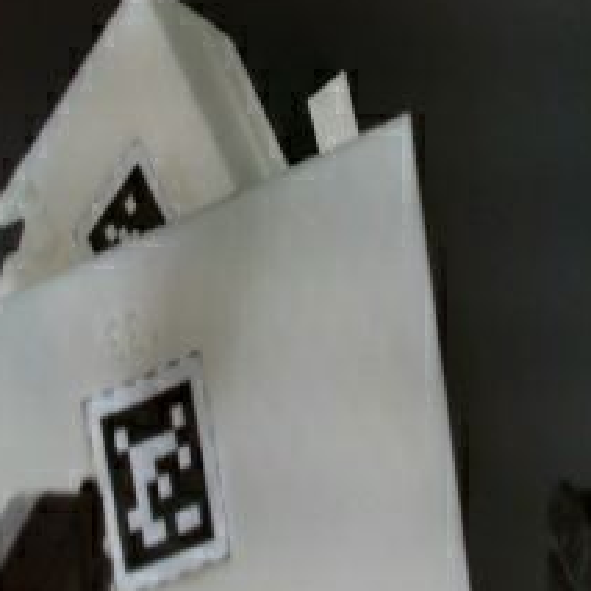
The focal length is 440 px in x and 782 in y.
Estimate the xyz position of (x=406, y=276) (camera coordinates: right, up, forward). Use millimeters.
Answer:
(22, 2, 88)

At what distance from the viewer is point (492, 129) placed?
0.24 m

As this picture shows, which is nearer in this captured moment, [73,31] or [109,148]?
[109,148]

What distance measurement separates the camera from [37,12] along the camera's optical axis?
0.25 metres

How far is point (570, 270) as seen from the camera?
0.830ft

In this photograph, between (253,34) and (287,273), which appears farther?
(253,34)

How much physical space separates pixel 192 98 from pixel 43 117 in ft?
0.59

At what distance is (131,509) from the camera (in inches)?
3.72

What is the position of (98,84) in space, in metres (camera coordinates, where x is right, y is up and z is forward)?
(-0.055, 0.033, 0.122)

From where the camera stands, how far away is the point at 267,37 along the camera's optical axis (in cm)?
24.4

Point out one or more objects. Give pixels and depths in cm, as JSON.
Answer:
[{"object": "white cabinet", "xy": [148, 134], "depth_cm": 12.3}]

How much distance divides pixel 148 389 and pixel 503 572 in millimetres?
262

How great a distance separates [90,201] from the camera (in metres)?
0.13

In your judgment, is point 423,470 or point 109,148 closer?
point 423,470

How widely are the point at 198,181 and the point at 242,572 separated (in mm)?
61

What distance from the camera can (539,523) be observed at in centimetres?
27.4

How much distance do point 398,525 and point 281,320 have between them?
0.117 ft

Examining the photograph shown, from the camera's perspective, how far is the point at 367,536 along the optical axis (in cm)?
9.5
